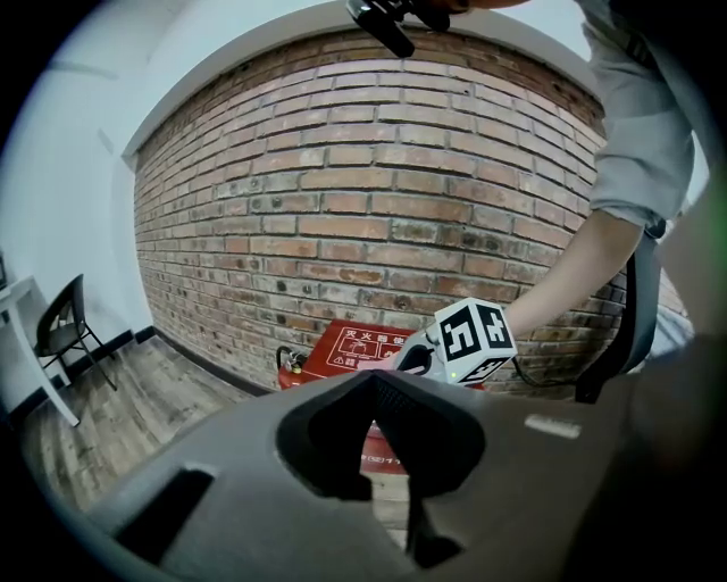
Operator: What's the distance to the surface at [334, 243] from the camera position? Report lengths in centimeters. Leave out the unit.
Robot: 42.2
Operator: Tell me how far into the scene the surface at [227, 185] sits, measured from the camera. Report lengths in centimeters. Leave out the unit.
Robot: 41.8
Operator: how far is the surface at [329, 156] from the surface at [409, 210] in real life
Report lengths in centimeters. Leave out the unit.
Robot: 24.1
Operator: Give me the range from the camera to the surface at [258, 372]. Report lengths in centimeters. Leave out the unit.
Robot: 65.8
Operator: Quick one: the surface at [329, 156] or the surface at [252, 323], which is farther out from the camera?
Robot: surface at [252, 323]
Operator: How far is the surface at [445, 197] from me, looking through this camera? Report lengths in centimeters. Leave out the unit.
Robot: 34.8
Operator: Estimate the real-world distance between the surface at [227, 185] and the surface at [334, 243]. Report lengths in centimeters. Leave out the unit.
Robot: 43.3
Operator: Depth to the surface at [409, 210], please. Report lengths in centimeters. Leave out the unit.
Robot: 37.2
